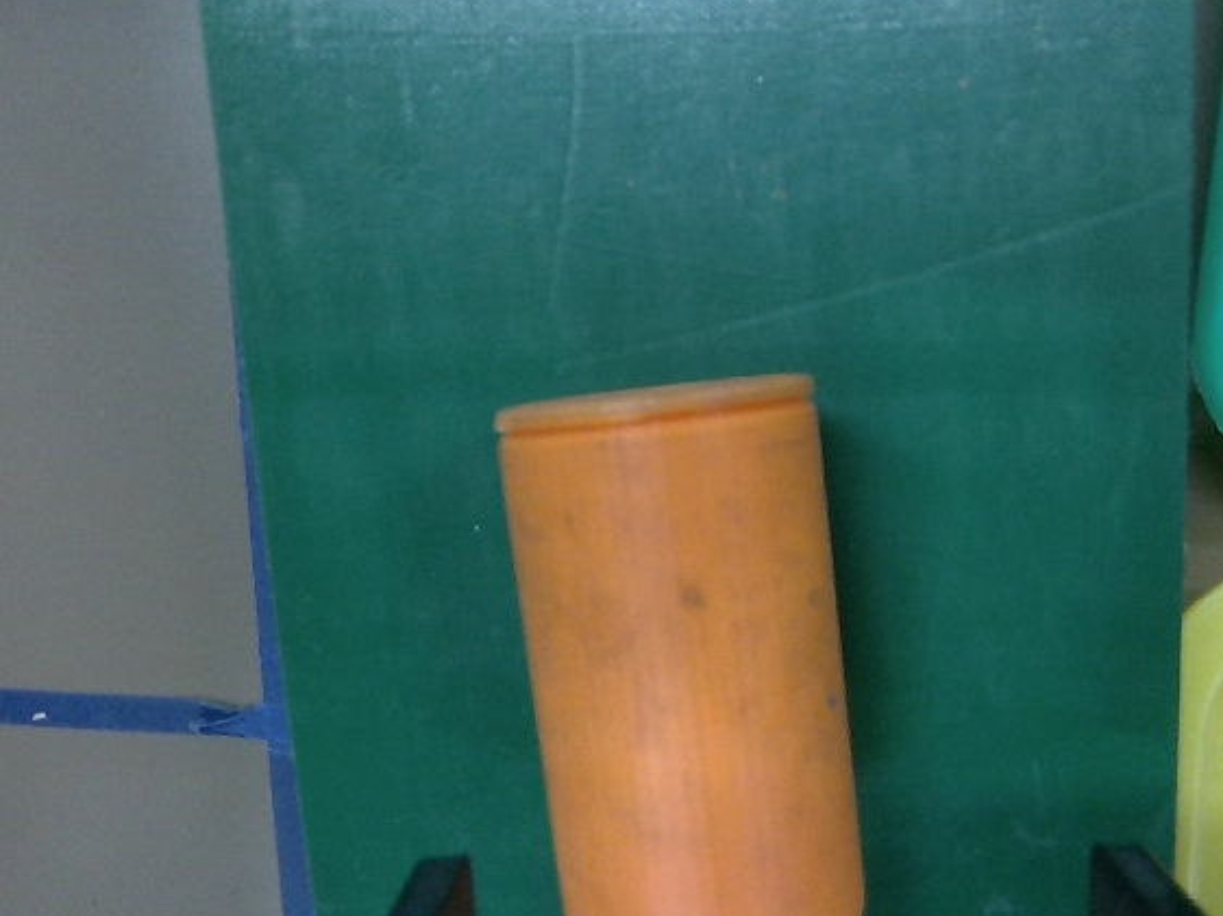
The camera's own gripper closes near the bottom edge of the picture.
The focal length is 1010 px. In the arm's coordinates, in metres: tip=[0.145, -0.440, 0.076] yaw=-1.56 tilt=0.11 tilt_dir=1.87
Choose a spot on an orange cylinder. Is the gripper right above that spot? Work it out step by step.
Orange cylinder: pixel (664, 505)
Spot straight below the gripper: (777, 882)
Error right in the picture ≈ -0.013 m
Error up in the picture ≈ 0.063 m
Picture right, in the arm's axes = (cos(yaw), sin(yaw)) = (cos(-1.56), sin(-1.56)) = (0.011, -1.000)
Picture up, in the arm's axes = (-sin(yaw), cos(yaw)) = (1.000, 0.011)
Move = error right × picture right + error up × picture up = -0.013 × (0.011, -1.000) + 0.063 × (1.000, 0.011) = (0.063, 0.014) m
New position = tip + move = (0.145, -0.440) + (0.063, 0.014) = (0.208, -0.426) m
Distance to move = √(0.063² + 0.014²) = 0.065 m
Lined up (within 0.02 m)? 0.065 ≥ 0.02, so no
